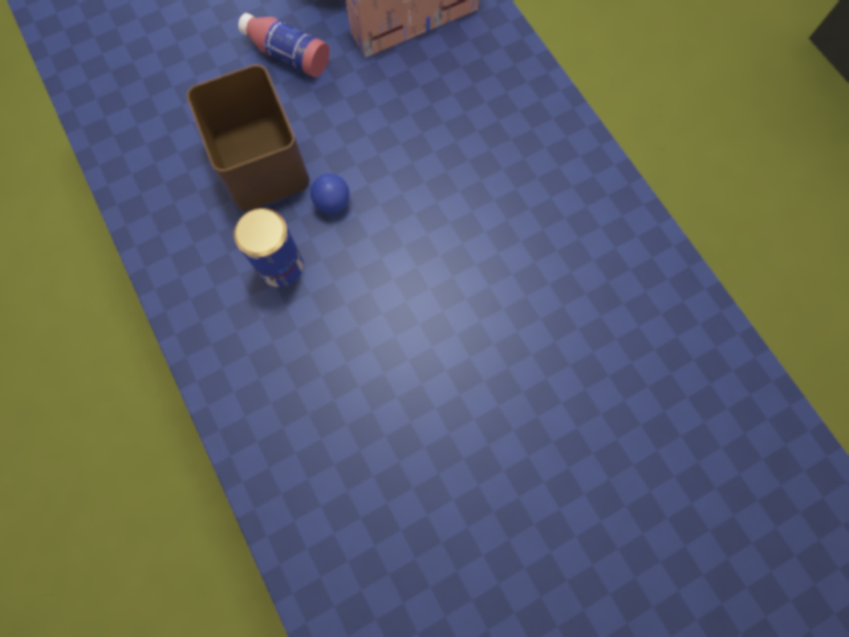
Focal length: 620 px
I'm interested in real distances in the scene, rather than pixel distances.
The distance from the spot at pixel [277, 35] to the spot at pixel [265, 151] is 0.18m.
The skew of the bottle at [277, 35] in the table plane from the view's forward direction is 60 deg.
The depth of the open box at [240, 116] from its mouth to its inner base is 0.11m.
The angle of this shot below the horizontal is 73 deg.
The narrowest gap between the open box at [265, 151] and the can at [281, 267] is 0.07m.
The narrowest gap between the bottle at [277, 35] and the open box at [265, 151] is 0.07m.
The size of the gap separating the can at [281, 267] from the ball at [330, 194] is 0.06m.
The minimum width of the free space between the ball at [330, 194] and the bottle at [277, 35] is 0.18m.
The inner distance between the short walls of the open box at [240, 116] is 0.14m.
